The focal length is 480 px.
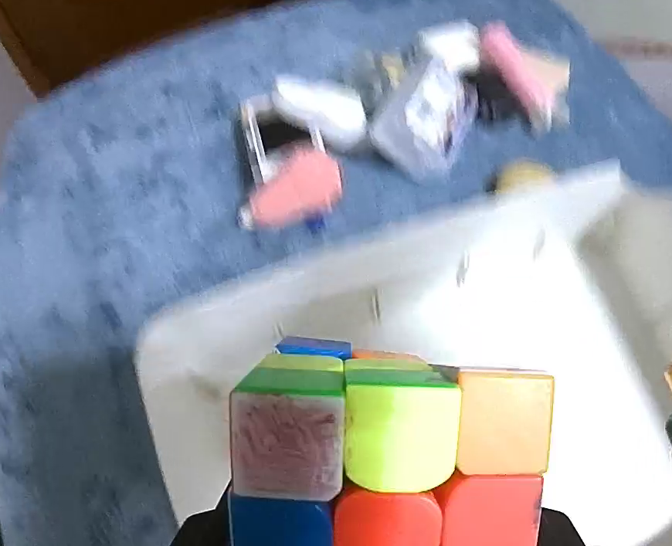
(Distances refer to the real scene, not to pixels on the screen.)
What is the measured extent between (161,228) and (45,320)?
0.391ft

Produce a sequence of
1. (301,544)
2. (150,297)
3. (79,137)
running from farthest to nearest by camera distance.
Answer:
(79,137) → (150,297) → (301,544)

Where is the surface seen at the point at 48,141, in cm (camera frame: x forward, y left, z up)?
(42.2, 30.1, 14.9)

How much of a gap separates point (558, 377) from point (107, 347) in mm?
305

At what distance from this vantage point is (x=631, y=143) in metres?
0.357

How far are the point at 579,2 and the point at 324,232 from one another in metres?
0.890

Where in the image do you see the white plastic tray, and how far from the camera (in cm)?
[626, 311], 28.4 cm

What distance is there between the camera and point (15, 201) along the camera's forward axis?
390 millimetres

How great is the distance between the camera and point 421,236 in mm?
236

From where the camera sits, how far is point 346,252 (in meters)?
0.225

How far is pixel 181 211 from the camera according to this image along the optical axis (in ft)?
1.164

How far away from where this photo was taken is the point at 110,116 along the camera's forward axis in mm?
423

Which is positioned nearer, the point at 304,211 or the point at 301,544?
the point at 301,544

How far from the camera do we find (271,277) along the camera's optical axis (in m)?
0.221

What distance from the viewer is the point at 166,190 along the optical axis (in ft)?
1.203

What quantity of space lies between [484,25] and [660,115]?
0.202 meters

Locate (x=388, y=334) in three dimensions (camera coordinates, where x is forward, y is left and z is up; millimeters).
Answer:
(292, -33, -38)

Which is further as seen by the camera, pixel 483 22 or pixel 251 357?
pixel 483 22
